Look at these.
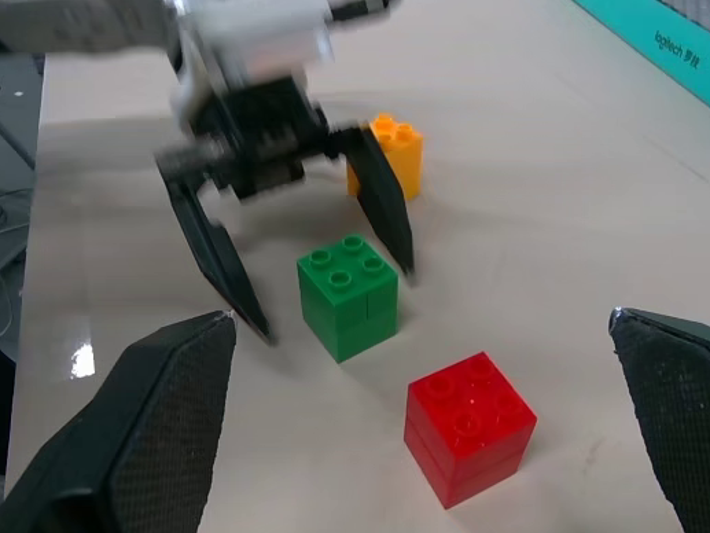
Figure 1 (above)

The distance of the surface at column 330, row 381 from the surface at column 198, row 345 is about 141 mm.
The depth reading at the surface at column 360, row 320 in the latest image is 215 mm.
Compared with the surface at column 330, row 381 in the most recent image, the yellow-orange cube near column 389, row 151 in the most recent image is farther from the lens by 54 mm.
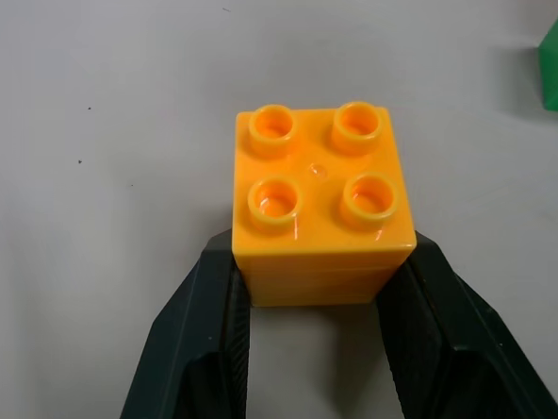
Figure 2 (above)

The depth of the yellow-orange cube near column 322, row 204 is 72 mm.
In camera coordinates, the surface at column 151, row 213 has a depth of 111 mm.
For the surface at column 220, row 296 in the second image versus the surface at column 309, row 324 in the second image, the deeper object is the surface at column 309, row 324 in the second image.
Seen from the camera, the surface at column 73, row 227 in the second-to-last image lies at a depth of 290 mm.
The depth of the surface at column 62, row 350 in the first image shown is 232 mm.
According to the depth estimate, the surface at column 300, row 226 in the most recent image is 70 mm from the camera.
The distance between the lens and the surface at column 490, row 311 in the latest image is 64 mm.
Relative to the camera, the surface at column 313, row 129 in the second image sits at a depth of 80 mm.
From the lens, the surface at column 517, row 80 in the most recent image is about 132 mm away.
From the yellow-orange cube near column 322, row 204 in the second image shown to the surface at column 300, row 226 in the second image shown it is 7 mm.
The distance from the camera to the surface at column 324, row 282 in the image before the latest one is 208 mm.
